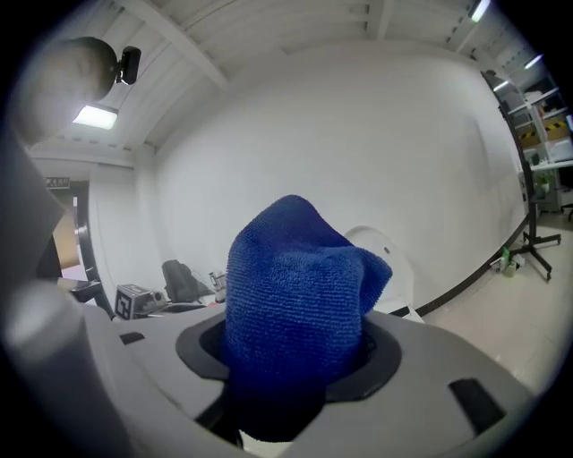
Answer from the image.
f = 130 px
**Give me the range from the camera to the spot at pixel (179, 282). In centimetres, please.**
89.8 centimetres.

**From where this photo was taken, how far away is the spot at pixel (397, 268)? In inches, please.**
Estimated at 25.5 inches.

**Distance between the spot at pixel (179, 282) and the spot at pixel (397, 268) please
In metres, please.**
About 1.568 metres.

